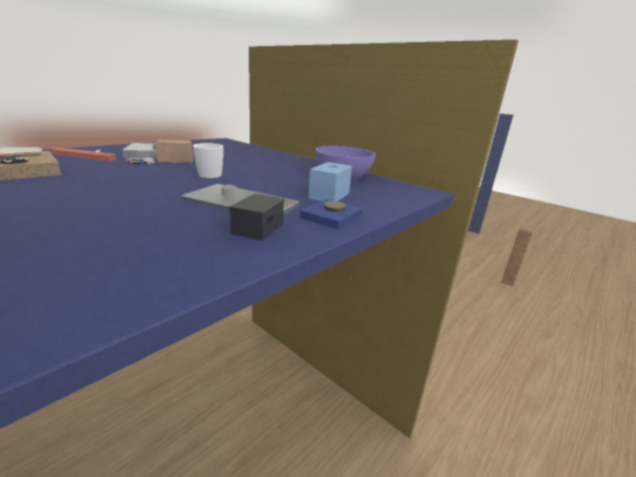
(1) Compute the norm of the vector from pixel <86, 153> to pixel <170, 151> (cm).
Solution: 19.1
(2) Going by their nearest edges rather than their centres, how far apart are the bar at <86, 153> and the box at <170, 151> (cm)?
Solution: 9.8
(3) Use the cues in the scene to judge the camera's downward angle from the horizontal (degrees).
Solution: 24
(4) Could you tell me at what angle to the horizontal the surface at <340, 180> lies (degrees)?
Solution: 90
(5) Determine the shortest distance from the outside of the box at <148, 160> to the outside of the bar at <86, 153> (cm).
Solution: 3.9
